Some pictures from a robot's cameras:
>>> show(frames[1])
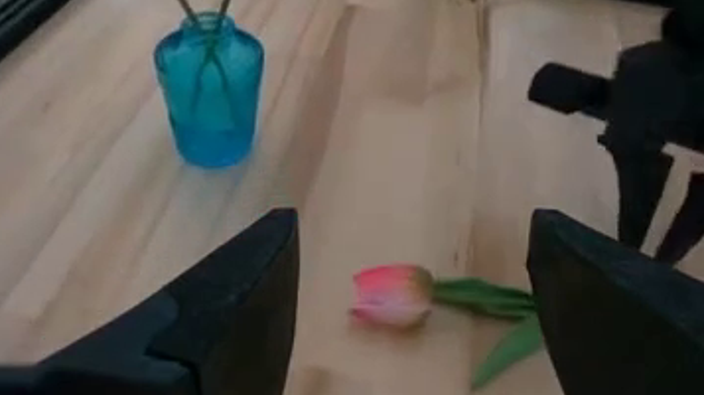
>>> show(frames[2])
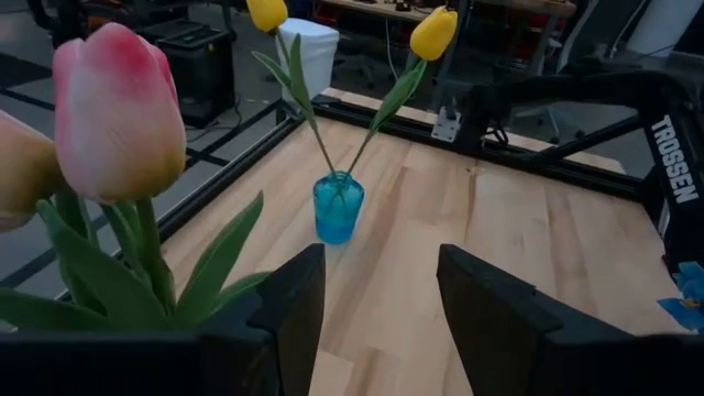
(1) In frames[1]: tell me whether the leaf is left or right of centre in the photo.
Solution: right
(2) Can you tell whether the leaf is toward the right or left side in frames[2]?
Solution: left
